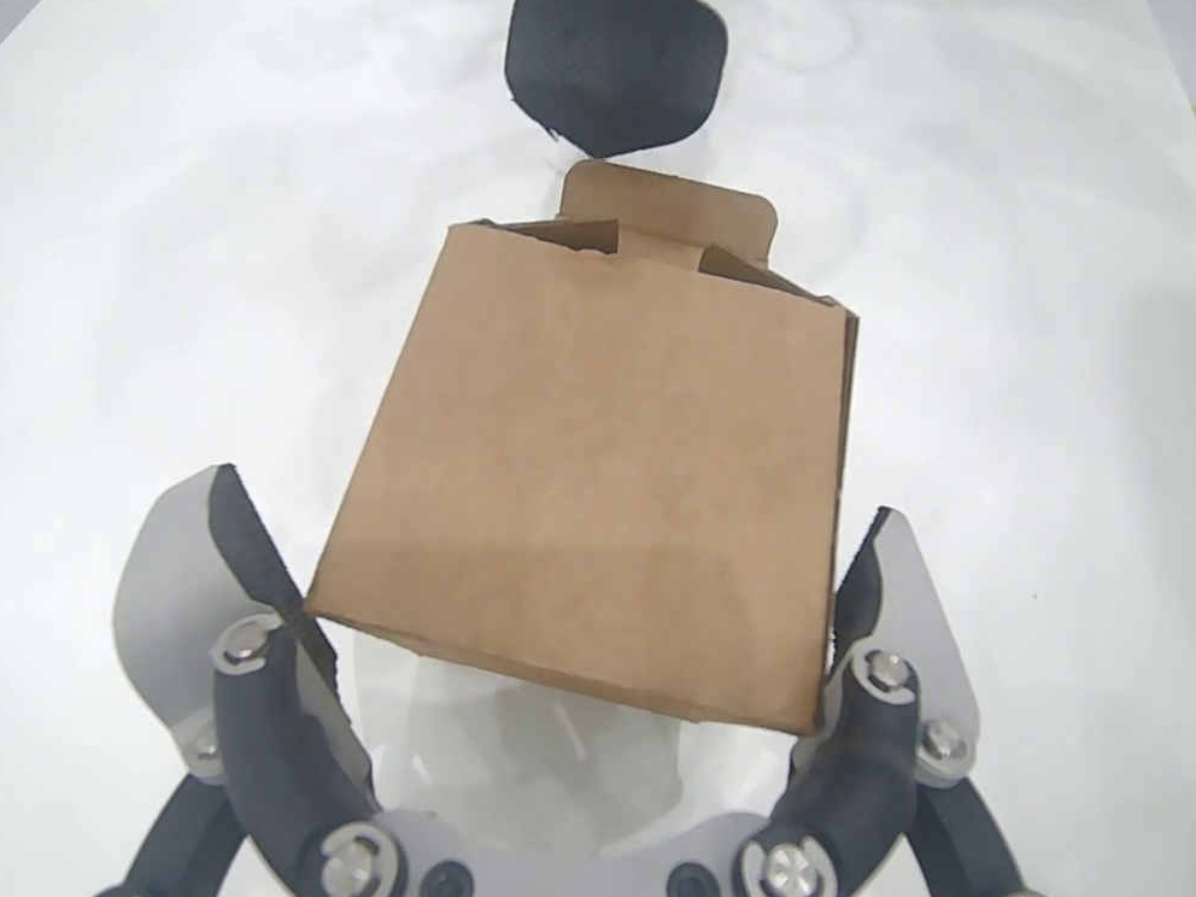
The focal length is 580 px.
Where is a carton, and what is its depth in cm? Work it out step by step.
Location: (615, 480)
Edges: (391, 377), (842, 488)
Size in pixels = √((842 − 391)² + (488 − 377)²) = 464 px
Actual size ≈ 8.3 cm
Distance from the camera = focal length × actual size / size in pixels = 580 × 8.3 / 464 = 10.4 cm
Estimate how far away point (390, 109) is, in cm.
23.8
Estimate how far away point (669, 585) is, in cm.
9.2
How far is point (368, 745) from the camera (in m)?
0.154
